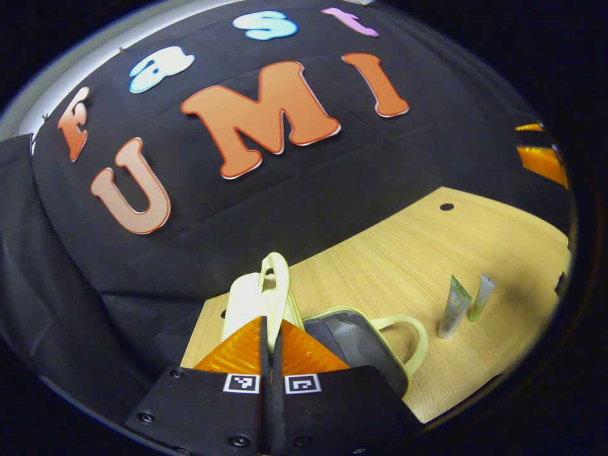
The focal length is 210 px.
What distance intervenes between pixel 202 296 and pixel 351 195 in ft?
0.993

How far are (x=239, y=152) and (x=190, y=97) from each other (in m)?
0.109

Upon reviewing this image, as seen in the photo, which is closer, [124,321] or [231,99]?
[231,99]

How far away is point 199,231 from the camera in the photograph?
0.244 metres

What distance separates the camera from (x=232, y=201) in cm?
23.9

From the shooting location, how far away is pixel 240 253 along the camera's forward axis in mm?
276

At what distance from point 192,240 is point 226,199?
8.3 cm

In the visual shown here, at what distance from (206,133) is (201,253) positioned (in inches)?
7.33

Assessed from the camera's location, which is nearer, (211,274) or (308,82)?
(308,82)

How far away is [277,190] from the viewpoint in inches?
9.75

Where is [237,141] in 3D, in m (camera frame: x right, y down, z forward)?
(-0.074, -0.116, 0.208)

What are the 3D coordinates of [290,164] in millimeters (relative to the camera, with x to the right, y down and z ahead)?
(-15, -89, 238)

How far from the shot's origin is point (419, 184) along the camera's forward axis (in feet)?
0.989

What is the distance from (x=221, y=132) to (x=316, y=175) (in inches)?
5.22

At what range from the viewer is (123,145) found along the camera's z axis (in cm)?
16.5

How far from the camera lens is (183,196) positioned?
0.219 m

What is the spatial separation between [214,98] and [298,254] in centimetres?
27.3

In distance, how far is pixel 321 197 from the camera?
0.268m

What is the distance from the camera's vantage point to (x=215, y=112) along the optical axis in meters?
0.186

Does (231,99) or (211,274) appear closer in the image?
(231,99)

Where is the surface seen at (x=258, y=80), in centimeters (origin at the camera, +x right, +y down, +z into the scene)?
(-4.4, -20.6, 18.0)
